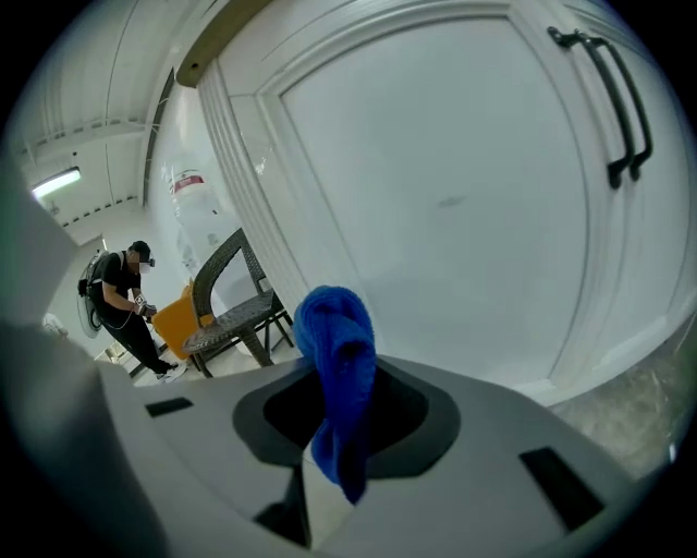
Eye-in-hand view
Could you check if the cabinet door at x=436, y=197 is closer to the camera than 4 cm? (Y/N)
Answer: N
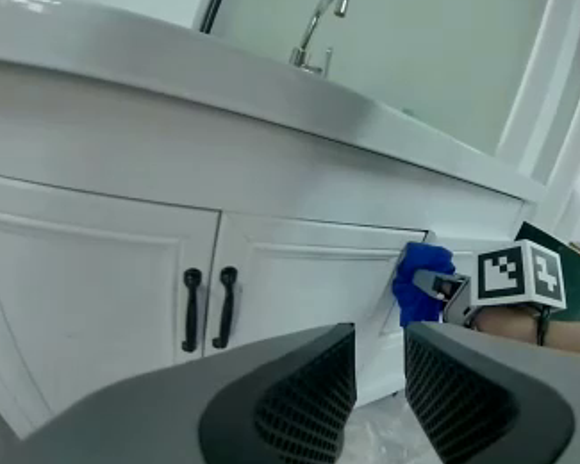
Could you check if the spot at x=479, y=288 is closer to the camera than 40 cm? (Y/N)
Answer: Y
